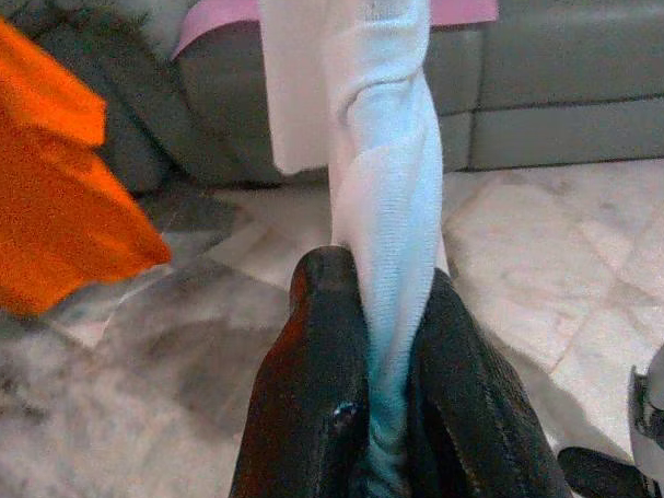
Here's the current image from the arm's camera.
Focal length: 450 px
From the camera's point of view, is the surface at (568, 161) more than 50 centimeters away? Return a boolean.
True

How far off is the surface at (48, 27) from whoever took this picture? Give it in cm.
Close to 86.1 centimeters.

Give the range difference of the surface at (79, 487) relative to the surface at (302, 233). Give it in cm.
That's about -24.2 centimeters.

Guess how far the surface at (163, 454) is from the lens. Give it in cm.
Maybe 78.6 centimeters.

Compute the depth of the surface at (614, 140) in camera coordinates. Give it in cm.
It's 89.2 centimeters away.

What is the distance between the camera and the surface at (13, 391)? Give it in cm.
Close to 92.4 centimeters.

